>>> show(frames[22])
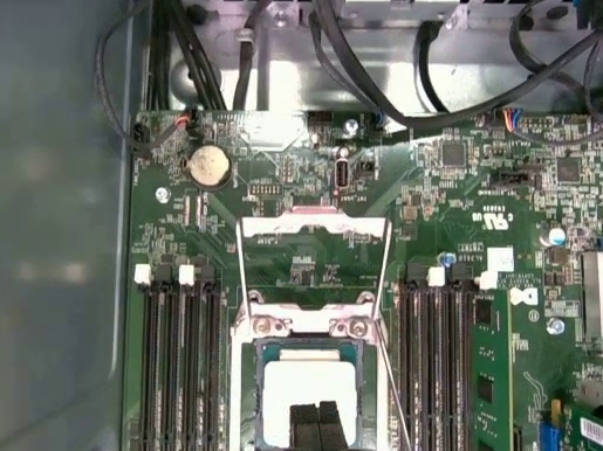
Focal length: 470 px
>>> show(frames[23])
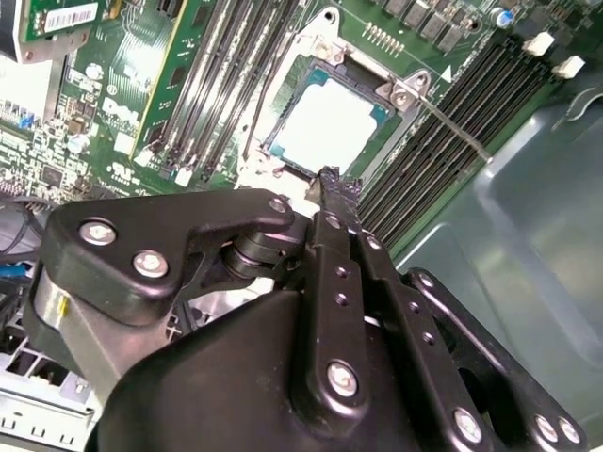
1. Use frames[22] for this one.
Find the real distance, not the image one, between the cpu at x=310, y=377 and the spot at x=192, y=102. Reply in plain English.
The cpu at x=310, y=377 and the spot at x=192, y=102 sit about 158 mm from each other.
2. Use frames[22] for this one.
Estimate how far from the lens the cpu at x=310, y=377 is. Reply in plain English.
The distance between the camera and the cpu at x=310, y=377 comes out to 216 mm.
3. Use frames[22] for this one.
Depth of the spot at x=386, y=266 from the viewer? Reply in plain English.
In camera coordinates, the spot at x=386, y=266 has a depth of 229 mm.
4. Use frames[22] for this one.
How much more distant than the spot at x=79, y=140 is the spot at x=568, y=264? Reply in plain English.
The depth gap between the spot at x=79, y=140 and the farther spot at x=568, y=264 is 50 mm.
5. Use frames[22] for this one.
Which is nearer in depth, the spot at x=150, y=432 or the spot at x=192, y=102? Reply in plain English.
Of the spot at x=192, y=102 and the spot at x=150, y=432, the one nearer the lens is the spot at x=150, y=432.
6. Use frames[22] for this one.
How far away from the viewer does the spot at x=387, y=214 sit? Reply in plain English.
The distance from the camera to the spot at x=387, y=214 is 233 mm.
